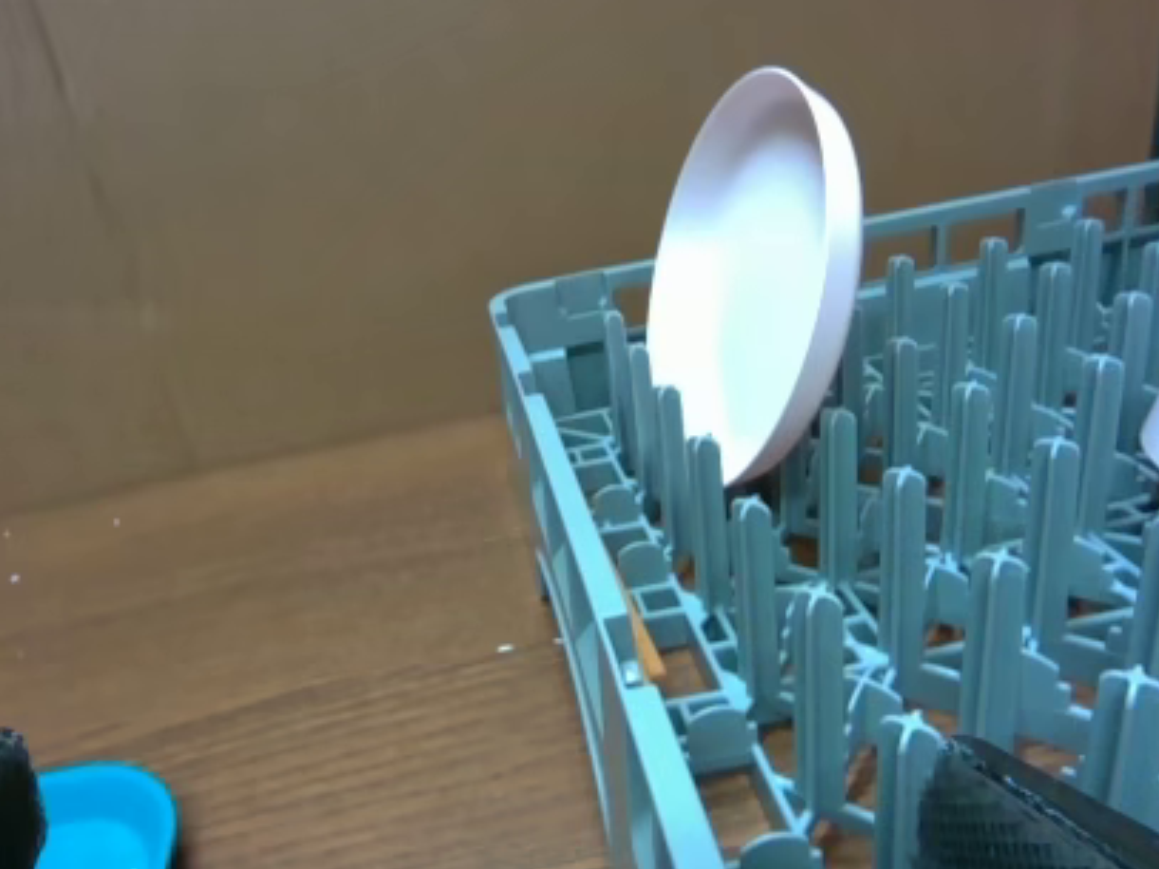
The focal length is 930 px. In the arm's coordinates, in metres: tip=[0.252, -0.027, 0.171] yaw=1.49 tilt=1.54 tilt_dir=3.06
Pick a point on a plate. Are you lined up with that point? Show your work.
Plate: pixel (756, 277)
Going straight down, the gripper lands: below the picture
Offset right in the picture ≈ 0.119 m
Offset up in the picture ≈ 0.353 m
Picture right, in the arm's axes = (cos(yaw), sin(yaw)) = (cos(1.49), sin(1.49)) = (0.081, 0.997)
Picture up, in the arm's axes = (-sin(yaw), cos(yaw)) = (-0.997, 0.081)
Move = offset right * picture right + offset up * picture up = 0.119 * (0.081, 0.997) + 0.353 * (-0.997, 0.081) = (-0.342, 0.147) m
Target = tip + move = (0.252, -0.027) + (-0.342, 0.147) = (-0.090, 0.120) m
Distance to move = sqrt((-0.342)^2 + 0.147^2) = 0.372 m
Lined up (within 0.02 m)? 0.372 >= 0.02, so no
